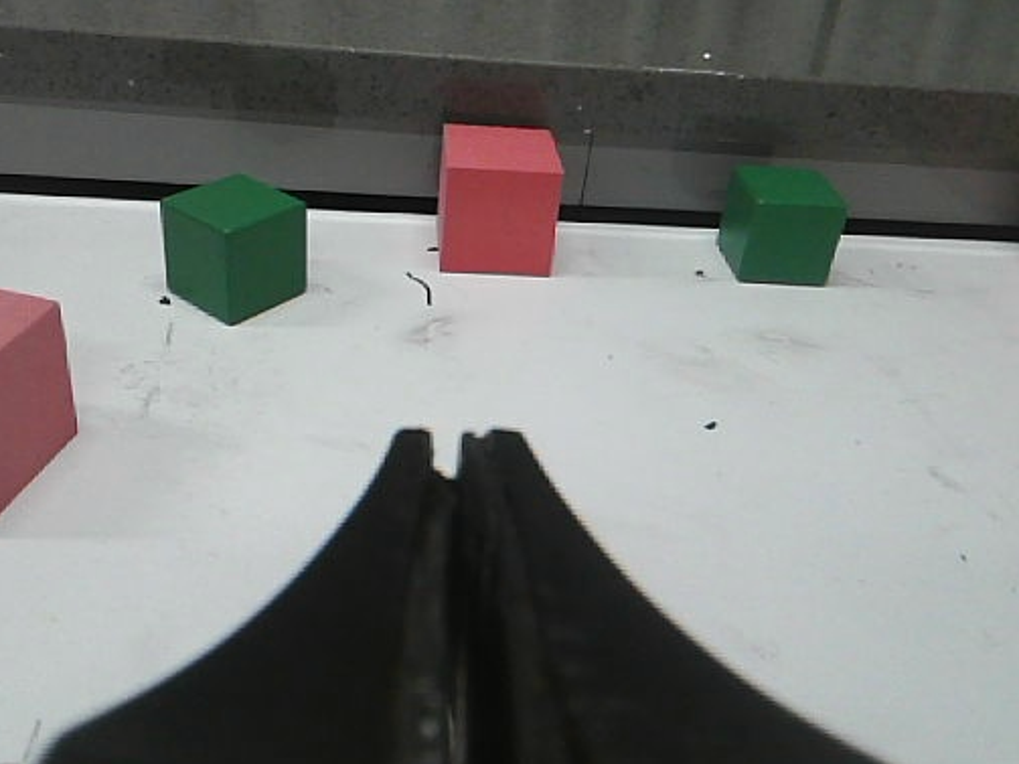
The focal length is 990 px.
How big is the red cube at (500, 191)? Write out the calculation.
Physical size ≈ 7.9 cm
Opposite edges: (496, 271), (504, 127)
Size in pixels = √((504 − 496)² + (271 − 127)²) = 144 px
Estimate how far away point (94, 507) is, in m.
0.350
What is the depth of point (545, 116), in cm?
55.5
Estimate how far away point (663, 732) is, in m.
0.062
